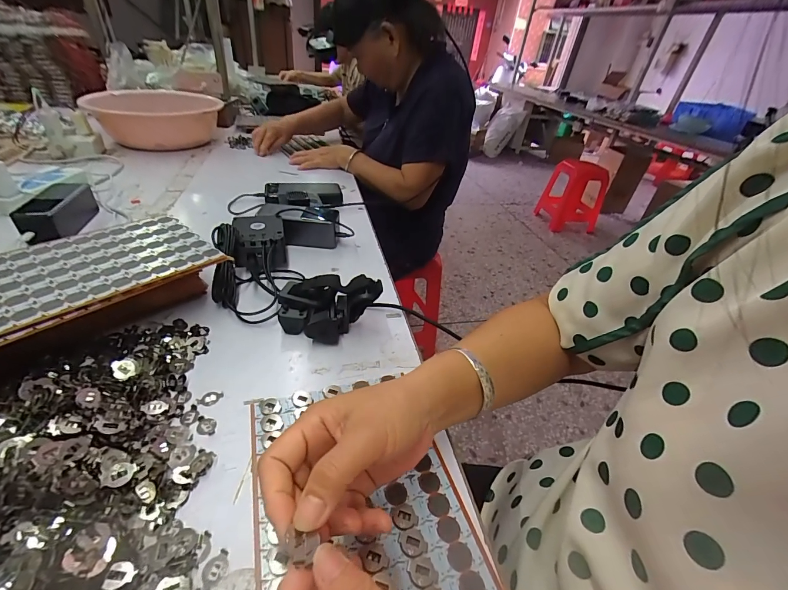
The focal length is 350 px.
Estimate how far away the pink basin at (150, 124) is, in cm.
105.2
